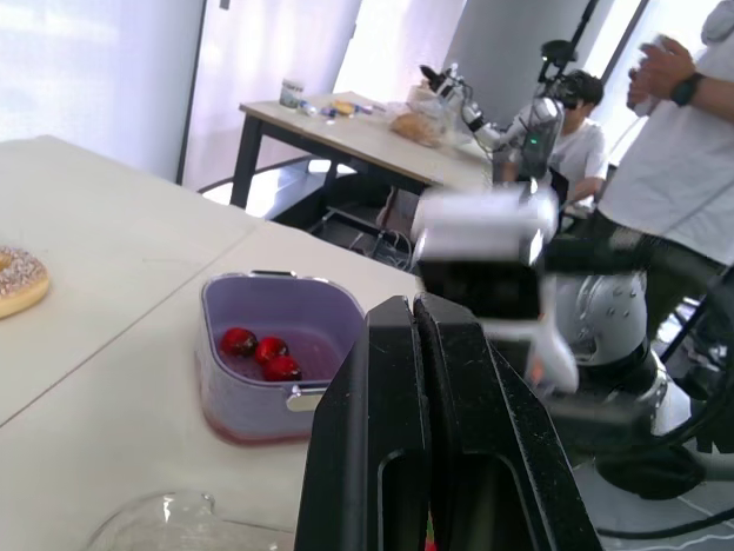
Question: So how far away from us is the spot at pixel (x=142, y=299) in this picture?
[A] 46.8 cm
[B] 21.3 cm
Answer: [A]

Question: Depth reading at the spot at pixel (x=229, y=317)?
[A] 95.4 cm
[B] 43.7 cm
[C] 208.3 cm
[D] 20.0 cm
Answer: [B]

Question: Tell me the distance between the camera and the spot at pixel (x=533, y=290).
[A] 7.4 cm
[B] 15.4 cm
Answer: [B]

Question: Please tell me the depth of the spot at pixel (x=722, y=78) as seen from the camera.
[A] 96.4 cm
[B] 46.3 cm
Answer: [A]

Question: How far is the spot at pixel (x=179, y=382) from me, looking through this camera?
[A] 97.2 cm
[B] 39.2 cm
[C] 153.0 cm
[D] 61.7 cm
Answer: [B]

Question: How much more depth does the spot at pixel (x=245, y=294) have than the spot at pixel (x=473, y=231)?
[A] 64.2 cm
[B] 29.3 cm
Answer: [B]

